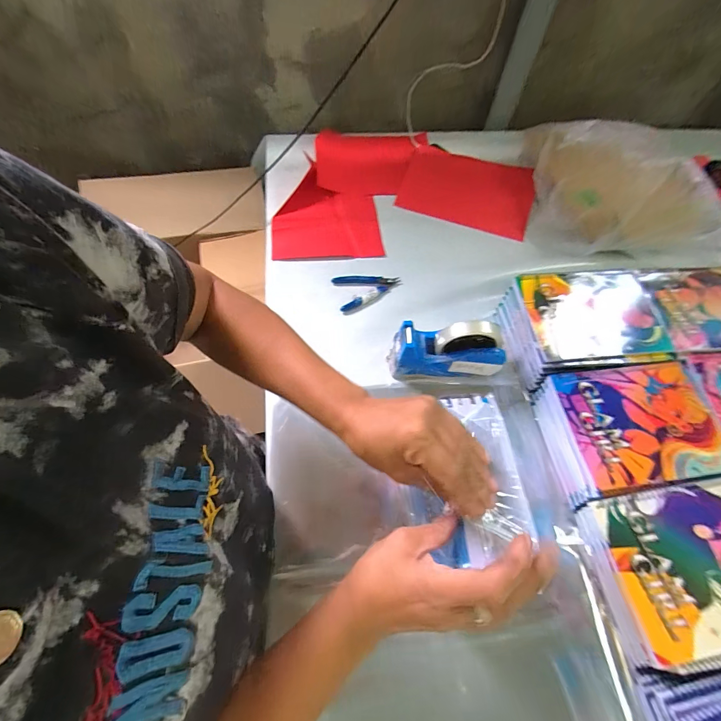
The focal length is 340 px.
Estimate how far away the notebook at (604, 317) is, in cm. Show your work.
Edges: (530, 322), (658, 310)
Physical span ~ 19.2 cm
Apparent span = sqrt((658 - 530)**2 + (322 - 310)**2) = 129 px
Distance = focal length * physical span / apparent span = 340 * 19.2 / 129 = 50.6 cm
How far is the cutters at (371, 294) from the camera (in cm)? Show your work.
Edges: (331, 281), (400, 280)
Physical span ~ 12.3 cm
Apparent span = sqrt((400 - 331)**2 + (281 - 280)**2) = 69 px
Distance = focal length * physical span / apparent span = 340 * 12.3 / 69 = 60.6 cm
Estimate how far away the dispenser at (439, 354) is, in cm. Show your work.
Edges: (386, 358), (506, 358)
Physical span ~ 17.5 cm
Apparent span = 506 - 386 = 120 px
Distance = focal length * physical span / apparent span = 340 * 17.5 / 120 = 49.6 cm
